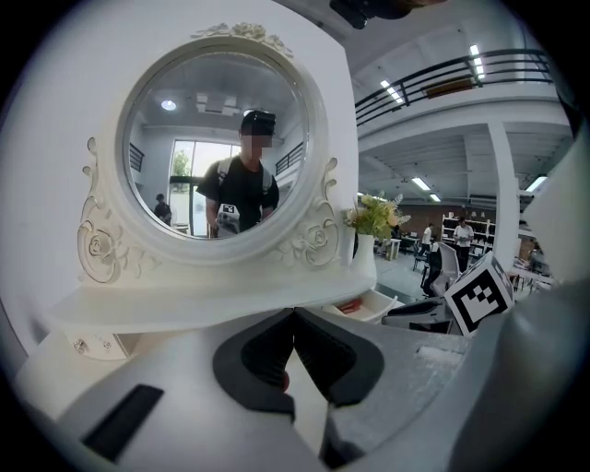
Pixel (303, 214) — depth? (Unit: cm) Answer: 33.6 cm
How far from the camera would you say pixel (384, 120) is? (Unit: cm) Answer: 165.9 cm
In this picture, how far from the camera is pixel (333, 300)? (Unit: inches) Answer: 9.9 in
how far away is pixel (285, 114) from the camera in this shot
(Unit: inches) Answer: 11.7 in
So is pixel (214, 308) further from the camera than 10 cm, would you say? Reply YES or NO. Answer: YES
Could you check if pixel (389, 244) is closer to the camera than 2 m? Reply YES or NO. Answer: NO
